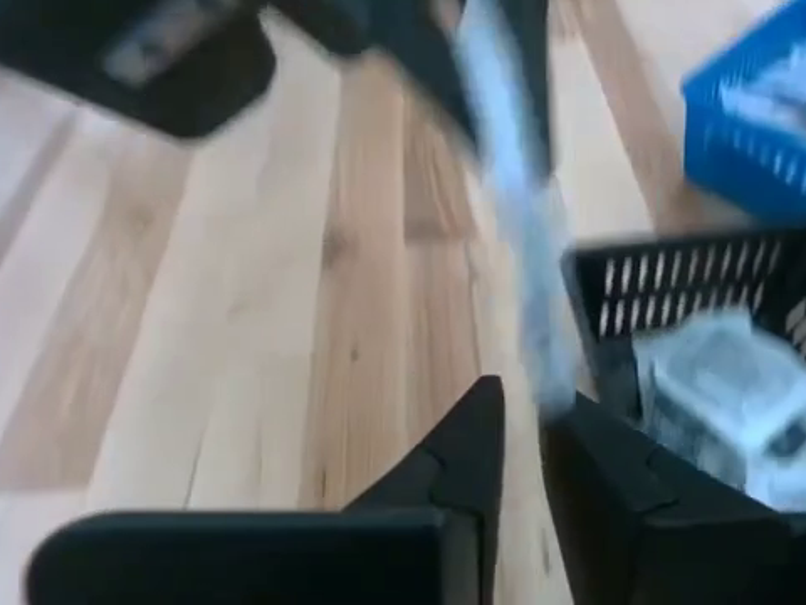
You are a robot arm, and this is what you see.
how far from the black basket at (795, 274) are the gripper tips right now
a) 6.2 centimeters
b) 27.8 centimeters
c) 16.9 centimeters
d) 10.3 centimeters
c)
